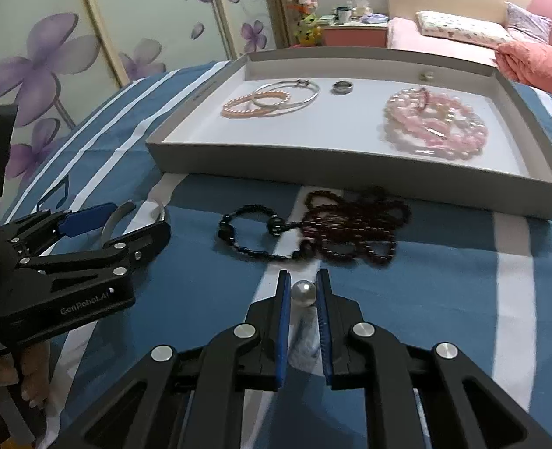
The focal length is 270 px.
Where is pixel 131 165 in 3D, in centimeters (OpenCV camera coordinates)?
(-15.9, -6.1, 26.1)

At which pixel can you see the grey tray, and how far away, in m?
[348, 185], 0.165 m

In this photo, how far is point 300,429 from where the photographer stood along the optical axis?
0.10 m

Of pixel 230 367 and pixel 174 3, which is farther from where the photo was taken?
pixel 174 3

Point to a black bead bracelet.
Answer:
[255, 233]

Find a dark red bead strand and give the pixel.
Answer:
(356,228)

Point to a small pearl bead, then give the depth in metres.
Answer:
(303, 293), 0.123 metres

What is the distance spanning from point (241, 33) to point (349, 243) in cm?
179.2

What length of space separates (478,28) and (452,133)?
177.3 cm

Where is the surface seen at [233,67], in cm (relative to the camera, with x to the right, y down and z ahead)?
(-5.8, -19.8, 30.0)

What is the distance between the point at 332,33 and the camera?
1.52 meters

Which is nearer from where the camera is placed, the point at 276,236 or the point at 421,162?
the point at 421,162

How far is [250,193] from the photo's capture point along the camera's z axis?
0.19 m

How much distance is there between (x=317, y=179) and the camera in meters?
0.17

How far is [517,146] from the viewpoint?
15.8 centimetres

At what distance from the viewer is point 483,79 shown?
20.9cm

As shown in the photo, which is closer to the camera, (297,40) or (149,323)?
(149,323)

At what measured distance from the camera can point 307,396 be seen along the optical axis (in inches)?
4.16

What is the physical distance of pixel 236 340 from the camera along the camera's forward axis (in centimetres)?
7.5

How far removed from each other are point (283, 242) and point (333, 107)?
0.15m

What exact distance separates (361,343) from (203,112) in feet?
0.90
